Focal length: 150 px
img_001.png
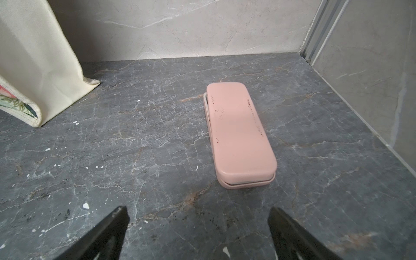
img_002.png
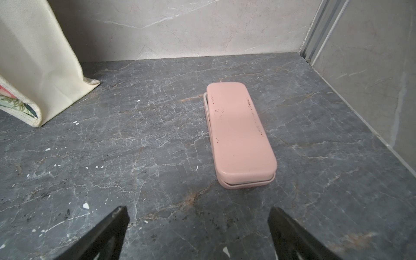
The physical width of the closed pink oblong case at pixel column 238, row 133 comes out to 7.2 centimetres.
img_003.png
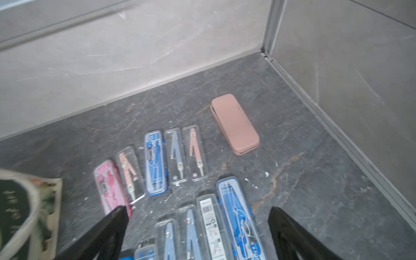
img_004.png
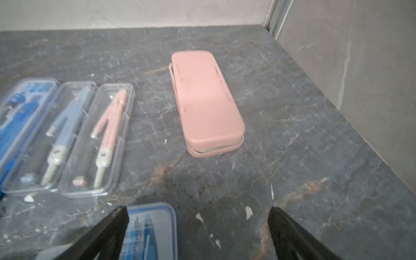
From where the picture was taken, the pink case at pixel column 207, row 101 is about 18.3 centimetres away.
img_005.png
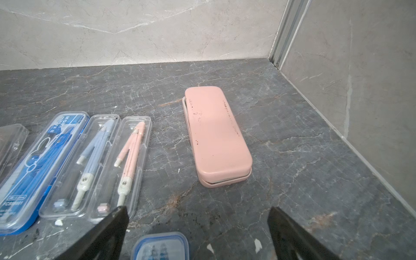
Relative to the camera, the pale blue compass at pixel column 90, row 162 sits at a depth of 19.1 centimetres.
